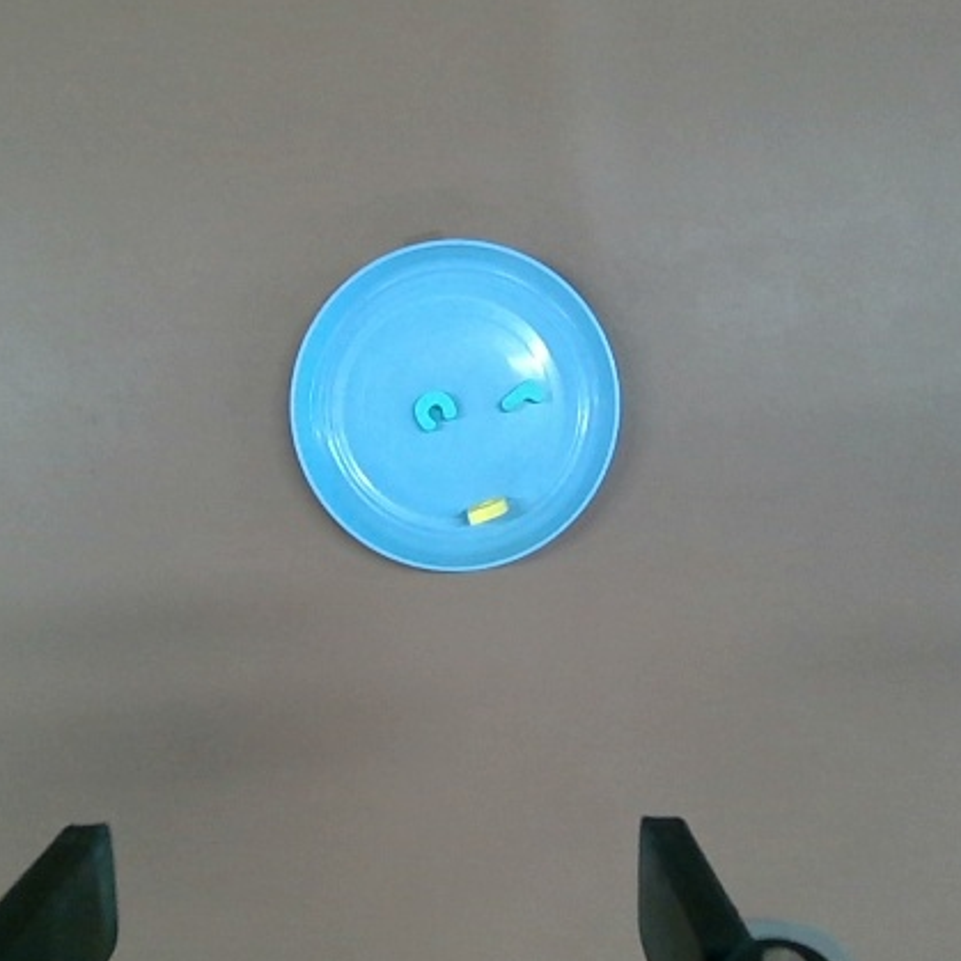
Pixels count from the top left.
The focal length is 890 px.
<question>For pointing straight at the blue plate near (455,397), is the needed shift up or down in the camera frame? Tell me briefly.</question>
<answer>Move up in the image.</answer>
<question>How far should you strafe to line up with the blue plate near (455,397) (cm)? Tell me briefly.</question>
<answer>About 2.0 centimetres right.</answer>
<question>how far ahead along the gripper direction is the blue plate near (455,397)
Use cm. Tell me briefly.</question>
<answer>Roughly 39.5 centimetres.</answer>
